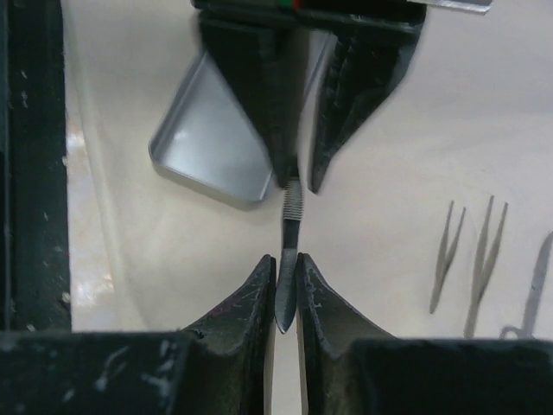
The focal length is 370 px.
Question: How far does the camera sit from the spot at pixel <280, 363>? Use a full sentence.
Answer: The spot at pixel <280, 363> appears at a camera distance of 27.0 centimeters.

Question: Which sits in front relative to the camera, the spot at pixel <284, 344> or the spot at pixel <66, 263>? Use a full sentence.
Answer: From the camera's viewpoint, the closer of the spot at pixel <284, 344> and the spot at pixel <66, 263> is the spot at pixel <284, 344>.

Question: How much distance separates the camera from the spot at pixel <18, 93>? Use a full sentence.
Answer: In camera coordinates, the spot at pixel <18, 93> has a depth of 27.5 centimeters.

